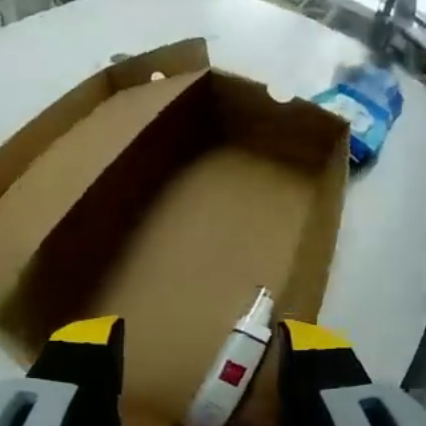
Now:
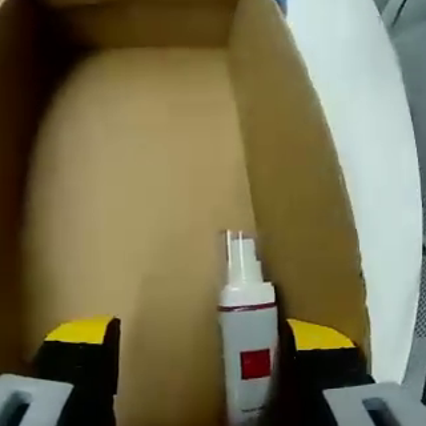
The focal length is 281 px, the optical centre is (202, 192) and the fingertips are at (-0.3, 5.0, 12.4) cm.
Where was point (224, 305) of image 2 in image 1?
[236, 328]
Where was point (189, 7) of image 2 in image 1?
[302, 141]
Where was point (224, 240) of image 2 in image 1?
[258, 292]
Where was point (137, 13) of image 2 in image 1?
[270, 128]
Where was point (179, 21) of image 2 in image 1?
[292, 148]
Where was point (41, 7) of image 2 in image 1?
[209, 96]
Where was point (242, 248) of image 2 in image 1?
[265, 302]
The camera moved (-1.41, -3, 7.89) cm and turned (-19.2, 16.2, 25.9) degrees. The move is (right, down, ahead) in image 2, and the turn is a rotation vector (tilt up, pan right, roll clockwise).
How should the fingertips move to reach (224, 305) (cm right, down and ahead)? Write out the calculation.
In image 1: (236, 328)
Lens distortion: large, but it has little effect on this depth
Without the rotation = (236, 328) rotated by (19.2, -16.2, -25.9) degrees = (189, 218)
Parallax in y = 218 - 305 = -87 px
Pixels from centre = 218 - 192 = 26 px
Depth = (focal length × move down - pixels from centre × move ahead) / parallax = (281 × (-3) - 26 × 7.89) / (-87) = (-843 - 205.14) / (-87) = -1048.14 / (-87) = 12.0 cm
Right of the camera ≈ 1.0 cm
Down from the camera ≈ 5.2 cm
From the fingertips = (right, down, depth) - fingertips = (1.0, 5.2, 12.0) - (-0.3, 5.0, 12.4) = (1.3, 0.2, -0.4) cm
If I closed now, would that point be between the fingertips? yes
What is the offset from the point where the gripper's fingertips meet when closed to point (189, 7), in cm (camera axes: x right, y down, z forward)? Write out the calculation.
In image 1: (302, 141)
Lens distortion: too large to triangulate
Estimated depth ≈ 17.4 cm
Right of the camera ≈ -0.9 cm
Down from the camera ≈ -13.6 cm
From the fingertips = (right, down, depth) - fingertips = (-0.9, -13.6, 17.4) - (-0.3, 5.0, 12.4) = (-0.6, -18.6, 5.0) cm
If I closed now, would that point be between the fingertips? no
